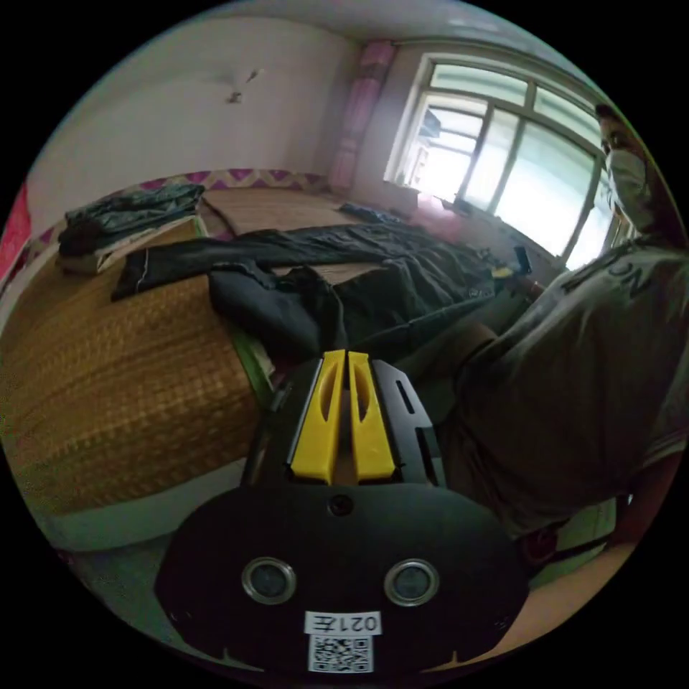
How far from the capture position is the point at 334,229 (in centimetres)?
68.8

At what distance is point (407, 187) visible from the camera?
5.645ft

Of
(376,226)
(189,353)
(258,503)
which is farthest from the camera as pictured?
(376,226)

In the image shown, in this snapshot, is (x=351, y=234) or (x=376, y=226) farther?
(x=376, y=226)

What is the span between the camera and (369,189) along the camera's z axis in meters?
1.992

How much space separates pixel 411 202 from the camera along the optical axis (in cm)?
176.2

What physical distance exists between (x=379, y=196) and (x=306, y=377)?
8.625 feet

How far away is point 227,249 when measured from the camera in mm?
375

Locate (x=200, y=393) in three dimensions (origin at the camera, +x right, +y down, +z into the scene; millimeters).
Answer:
(-143, 41, 164)

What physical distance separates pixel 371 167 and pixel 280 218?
6.852ft

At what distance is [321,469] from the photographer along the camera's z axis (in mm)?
61

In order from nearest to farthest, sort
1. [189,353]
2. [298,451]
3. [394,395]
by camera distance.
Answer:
[298,451] → [394,395] → [189,353]

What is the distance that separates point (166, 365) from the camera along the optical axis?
6.36 inches

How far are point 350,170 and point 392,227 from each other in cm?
195.9

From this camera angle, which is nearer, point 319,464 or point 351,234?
point 319,464

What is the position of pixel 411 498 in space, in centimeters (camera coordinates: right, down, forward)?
(1.8, 4.2, 4.7)

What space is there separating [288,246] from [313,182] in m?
2.669

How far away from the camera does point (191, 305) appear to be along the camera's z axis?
0.751 ft

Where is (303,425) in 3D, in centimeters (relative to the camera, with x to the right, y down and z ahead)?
(-1.8, 2.9, 7.6)

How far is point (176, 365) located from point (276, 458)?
18.6cm

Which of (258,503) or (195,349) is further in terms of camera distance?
(195,349)

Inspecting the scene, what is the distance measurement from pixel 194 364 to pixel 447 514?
0.232m

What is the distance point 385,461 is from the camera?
0.063 m
